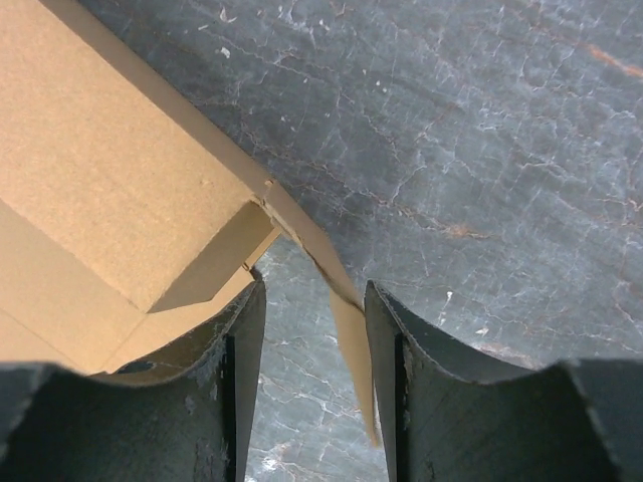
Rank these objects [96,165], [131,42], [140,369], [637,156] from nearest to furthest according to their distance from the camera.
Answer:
1. [140,369]
2. [96,165]
3. [131,42]
4. [637,156]

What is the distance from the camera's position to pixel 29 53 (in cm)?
13.3

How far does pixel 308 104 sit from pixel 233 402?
25.7cm

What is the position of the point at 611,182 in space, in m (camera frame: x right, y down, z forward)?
(0.240, -0.049, 0.319)

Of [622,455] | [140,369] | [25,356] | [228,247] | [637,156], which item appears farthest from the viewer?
[25,356]

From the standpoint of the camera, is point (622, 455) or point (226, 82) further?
point (226, 82)

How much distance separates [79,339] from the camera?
13.45 inches

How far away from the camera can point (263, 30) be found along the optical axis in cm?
29.0

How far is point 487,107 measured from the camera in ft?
1.00

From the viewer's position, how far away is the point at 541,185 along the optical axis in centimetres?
31.9

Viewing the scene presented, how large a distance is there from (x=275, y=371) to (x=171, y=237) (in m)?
0.24

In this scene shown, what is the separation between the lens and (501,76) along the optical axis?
0.30m

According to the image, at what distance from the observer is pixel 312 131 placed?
1.008ft

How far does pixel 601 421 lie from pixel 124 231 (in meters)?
0.14

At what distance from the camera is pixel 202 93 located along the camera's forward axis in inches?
11.79

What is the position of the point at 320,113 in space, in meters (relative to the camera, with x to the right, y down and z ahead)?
(0.001, -0.099, 0.304)

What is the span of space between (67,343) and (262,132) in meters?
0.25

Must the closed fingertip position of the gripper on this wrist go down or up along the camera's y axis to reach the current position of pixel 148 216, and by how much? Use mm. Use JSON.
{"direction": "up", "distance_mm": 27}

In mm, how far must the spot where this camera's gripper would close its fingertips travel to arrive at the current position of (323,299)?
193

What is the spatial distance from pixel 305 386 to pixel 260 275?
0.11 metres

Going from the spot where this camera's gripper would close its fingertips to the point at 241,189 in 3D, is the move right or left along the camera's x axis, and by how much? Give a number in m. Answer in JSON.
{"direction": "left", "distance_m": 0.026}

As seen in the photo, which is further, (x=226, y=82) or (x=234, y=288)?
(x=234, y=288)

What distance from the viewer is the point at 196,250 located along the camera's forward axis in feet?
0.47

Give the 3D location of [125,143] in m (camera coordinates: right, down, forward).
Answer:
(-0.068, -0.035, 0.137)

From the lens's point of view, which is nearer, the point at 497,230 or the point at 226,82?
the point at 226,82

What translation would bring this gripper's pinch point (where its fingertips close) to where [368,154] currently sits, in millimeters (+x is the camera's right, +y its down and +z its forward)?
(41, -88, 162)

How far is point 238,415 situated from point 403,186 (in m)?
0.25
